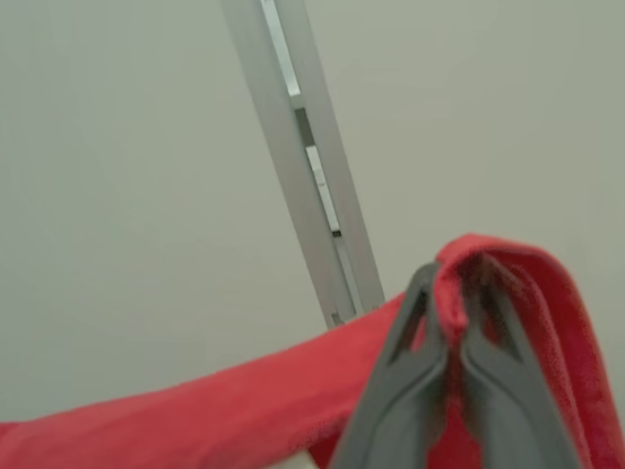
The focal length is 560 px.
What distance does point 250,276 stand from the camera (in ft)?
2.357

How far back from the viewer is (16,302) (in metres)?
0.828

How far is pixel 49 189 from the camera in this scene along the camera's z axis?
76.1 cm

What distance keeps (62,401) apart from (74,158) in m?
0.351

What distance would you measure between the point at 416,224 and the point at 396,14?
22.9 cm

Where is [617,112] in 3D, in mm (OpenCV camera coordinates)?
(318, -129, 537)

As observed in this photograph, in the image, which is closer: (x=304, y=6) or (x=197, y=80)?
(x=304, y=6)

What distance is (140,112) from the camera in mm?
696

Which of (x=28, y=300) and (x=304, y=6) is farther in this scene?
(x=28, y=300)

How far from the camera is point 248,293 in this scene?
72.6 centimetres

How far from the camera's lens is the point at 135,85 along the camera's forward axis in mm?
688

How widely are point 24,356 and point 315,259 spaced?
44.6cm

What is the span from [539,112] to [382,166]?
18.3 centimetres

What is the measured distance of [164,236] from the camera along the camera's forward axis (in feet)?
2.416

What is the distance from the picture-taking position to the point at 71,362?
2.734 ft

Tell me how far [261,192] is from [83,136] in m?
0.223

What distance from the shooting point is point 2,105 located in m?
0.744

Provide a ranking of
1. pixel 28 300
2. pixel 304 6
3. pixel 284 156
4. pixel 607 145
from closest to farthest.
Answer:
1. pixel 607 145
2. pixel 304 6
3. pixel 284 156
4. pixel 28 300

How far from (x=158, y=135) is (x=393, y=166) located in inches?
10.91

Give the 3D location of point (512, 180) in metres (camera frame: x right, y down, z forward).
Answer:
(0.220, -0.060, 0.591)

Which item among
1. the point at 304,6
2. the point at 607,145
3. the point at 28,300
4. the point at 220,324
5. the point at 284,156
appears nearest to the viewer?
the point at 607,145

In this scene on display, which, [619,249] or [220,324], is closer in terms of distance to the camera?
[619,249]

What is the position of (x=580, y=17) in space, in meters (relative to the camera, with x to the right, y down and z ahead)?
(0.268, -0.221, 0.523)
